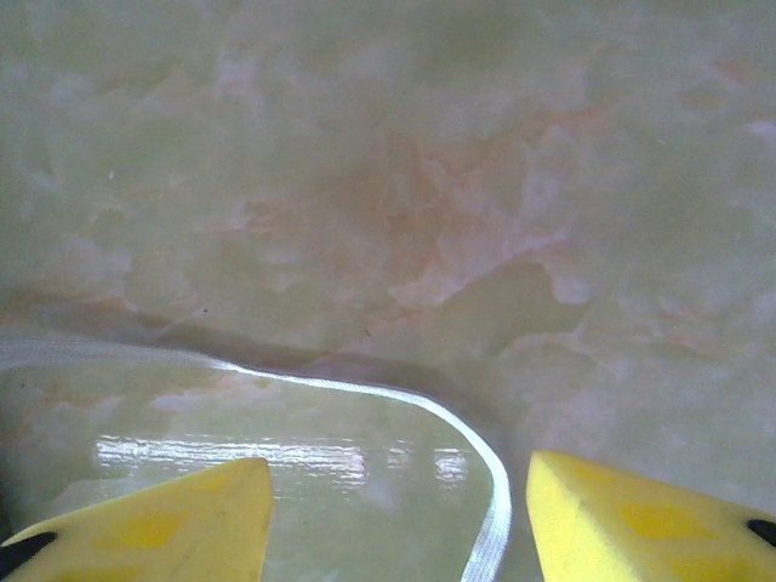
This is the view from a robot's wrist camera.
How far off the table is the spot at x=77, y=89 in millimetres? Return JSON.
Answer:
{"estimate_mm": 0}
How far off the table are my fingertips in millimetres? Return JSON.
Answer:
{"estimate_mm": 62}
